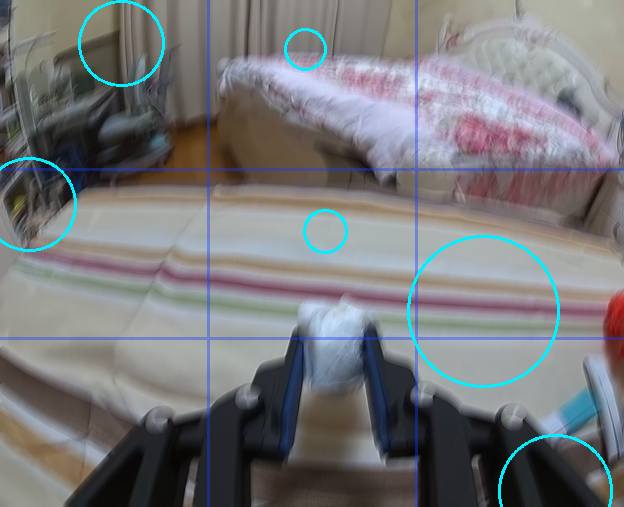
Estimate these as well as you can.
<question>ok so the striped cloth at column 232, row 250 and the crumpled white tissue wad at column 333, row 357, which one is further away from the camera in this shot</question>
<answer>The striped cloth</answer>
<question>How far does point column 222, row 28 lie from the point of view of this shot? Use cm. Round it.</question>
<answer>190 cm</answer>
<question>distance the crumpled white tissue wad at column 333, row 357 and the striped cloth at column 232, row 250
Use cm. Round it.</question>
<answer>16 cm</answer>
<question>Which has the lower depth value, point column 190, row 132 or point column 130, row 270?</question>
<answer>Point column 130, row 270</answer>
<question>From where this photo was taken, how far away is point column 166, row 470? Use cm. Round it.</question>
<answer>5 cm</answer>
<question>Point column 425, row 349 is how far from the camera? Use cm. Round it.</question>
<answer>18 cm</answer>
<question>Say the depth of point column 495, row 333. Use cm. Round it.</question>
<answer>18 cm</answer>
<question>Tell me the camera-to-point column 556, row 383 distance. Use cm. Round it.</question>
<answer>15 cm</answer>
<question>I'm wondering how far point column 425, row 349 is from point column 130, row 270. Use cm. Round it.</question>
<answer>24 cm</answer>
